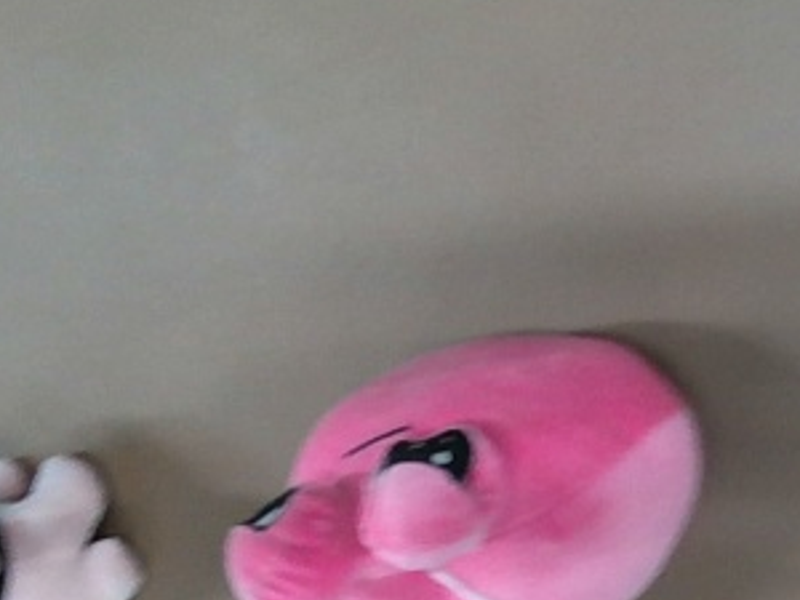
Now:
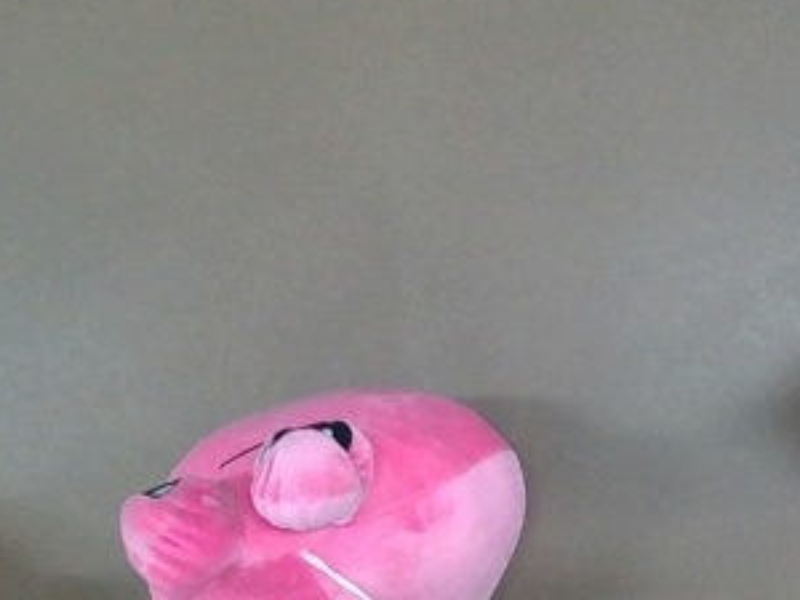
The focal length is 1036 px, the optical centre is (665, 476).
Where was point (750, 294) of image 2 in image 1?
out of view
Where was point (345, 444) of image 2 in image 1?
[462, 472]
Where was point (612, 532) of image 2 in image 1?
out of view
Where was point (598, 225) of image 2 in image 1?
[796, 105]
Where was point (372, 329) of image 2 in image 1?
[526, 239]
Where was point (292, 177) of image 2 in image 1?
[425, 53]
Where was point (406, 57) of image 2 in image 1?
out of view
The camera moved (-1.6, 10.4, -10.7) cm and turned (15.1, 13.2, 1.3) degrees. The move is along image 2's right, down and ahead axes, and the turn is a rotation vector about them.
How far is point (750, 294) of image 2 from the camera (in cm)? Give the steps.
In image 1: out of view, so can't triangulate
Estimated depth: about 59.1 cm
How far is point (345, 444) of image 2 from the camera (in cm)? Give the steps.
In image 1: (462, 472)
Lens distortion: small
With the camera's turn undone = (462, 472) rotated by (-15.1, -13.2, -1.3) degrees = (186, 772)
Shift in y = 772 - 444 = 328 px
Pixels from centre = 772 - 476 = 296 px
Depth = (focal length * move down - pixels from centre * move ahead) / shift = (1036 * 10.4 - 296 * (-10.7)) / 328 = (10774.4 - (-3167.2)) / 328 = 13941.6 / 328 = 42.5 cm
